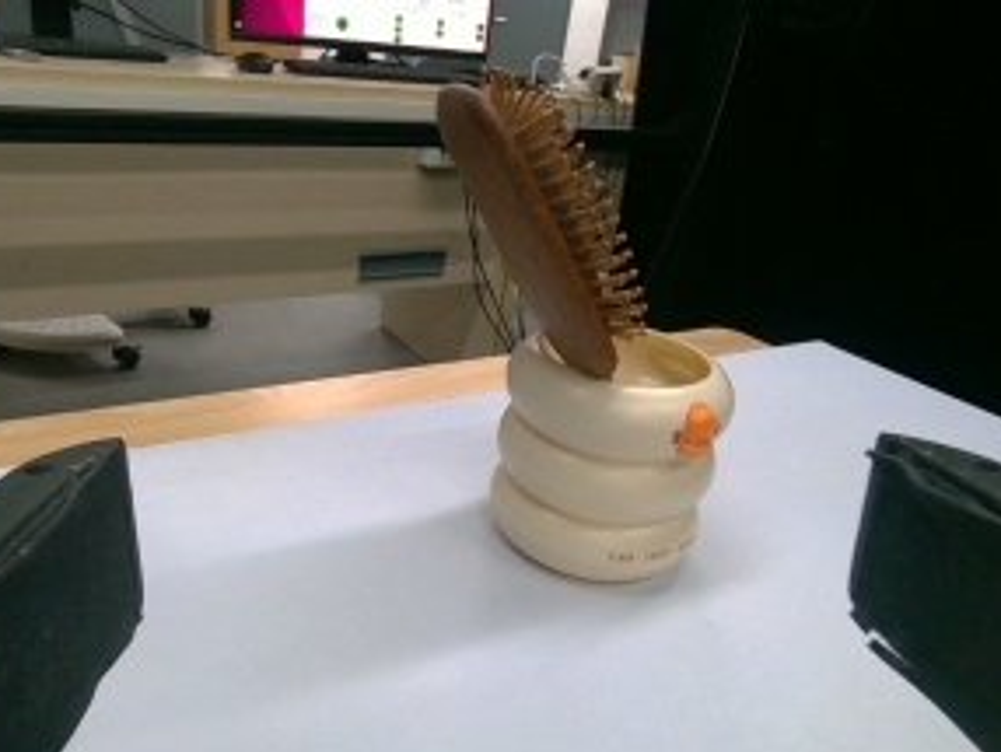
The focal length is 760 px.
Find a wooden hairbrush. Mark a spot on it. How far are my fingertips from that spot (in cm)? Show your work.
Where the fingertips would meet: pixel (479, 470), depth ~ 11.4 cm
Wooden hairbrush: pixel (530, 173), depth ~ 26.6 cm
Ahead = object depth - fingertip depth = 26.6 - 11.4 = 15.2 cm
Right of the fingertips ~ 3.1 cm
Down from the fingertips ~ -9.4 cm
Total distance = sqrt(ahead**2 + right**2 + down**2) = sqrt(15.2**2 + 3.1**2 + (-9.4)**2) = 18.1 cm
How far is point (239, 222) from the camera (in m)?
1.456
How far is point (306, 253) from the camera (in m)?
1.552
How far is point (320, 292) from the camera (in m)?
1.607
